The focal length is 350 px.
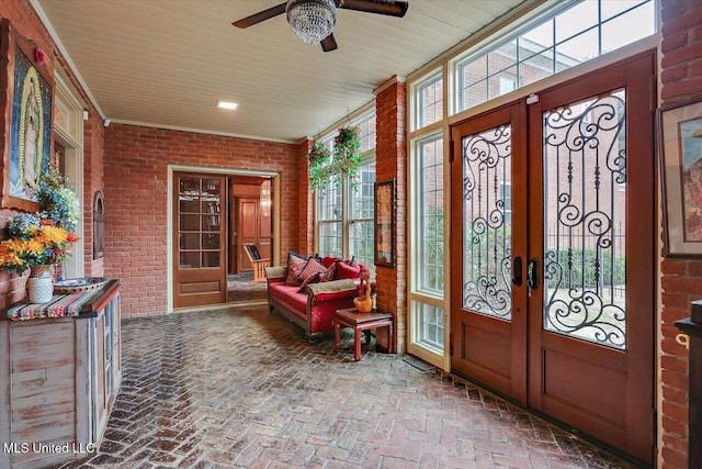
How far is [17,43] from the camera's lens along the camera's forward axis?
2.04 m

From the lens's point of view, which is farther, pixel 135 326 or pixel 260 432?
pixel 135 326

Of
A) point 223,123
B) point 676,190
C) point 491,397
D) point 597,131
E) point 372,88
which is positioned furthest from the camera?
point 223,123

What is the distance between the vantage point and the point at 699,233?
166 cm

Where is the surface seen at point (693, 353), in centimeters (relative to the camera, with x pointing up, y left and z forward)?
(-42, -121, 123)

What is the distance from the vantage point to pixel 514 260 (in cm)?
268

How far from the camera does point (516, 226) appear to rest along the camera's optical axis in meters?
2.67

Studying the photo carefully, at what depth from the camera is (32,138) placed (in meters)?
2.29

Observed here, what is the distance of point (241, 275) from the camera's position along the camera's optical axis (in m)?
10.5

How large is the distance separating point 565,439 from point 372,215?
321 centimetres

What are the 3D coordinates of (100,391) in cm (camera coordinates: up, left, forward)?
(-100, 159, 221)

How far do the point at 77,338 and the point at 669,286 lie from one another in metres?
3.25

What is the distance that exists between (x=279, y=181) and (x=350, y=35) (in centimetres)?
389

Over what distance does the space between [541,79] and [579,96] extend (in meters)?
0.34

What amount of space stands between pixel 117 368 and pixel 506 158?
12.0 ft

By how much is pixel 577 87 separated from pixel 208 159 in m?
5.23

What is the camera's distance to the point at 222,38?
9.80 feet

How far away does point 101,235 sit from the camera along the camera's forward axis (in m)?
4.86

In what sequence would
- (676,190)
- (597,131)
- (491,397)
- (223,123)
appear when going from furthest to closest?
(223,123), (491,397), (597,131), (676,190)

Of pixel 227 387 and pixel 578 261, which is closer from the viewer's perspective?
pixel 578 261

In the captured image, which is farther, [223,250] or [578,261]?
[223,250]

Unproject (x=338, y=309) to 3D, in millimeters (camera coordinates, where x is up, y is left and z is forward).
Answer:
(-888, 150, 4141)

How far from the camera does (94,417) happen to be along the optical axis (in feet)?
6.81
